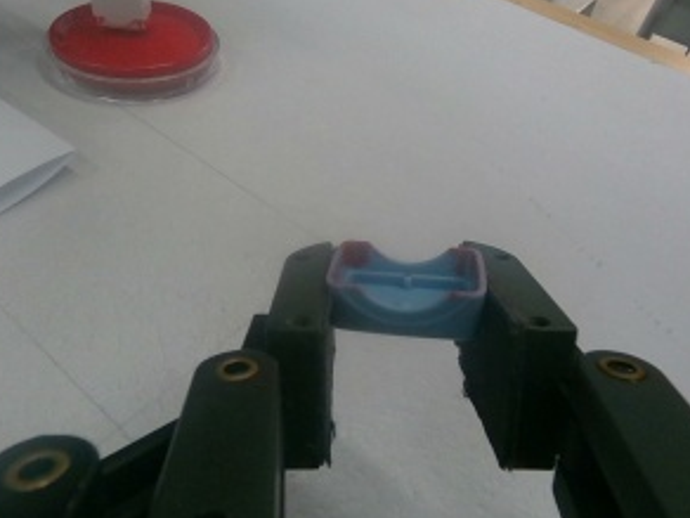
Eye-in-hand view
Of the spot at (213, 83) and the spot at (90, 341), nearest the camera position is the spot at (90, 341).
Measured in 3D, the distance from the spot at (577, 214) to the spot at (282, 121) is 14.0 centimetres.
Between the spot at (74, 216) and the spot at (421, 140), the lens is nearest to the spot at (74, 216).
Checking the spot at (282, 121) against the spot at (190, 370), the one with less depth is the spot at (190, 370).
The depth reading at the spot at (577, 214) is 22.4 centimetres.
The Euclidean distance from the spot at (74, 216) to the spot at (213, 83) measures 10.5 centimetres.
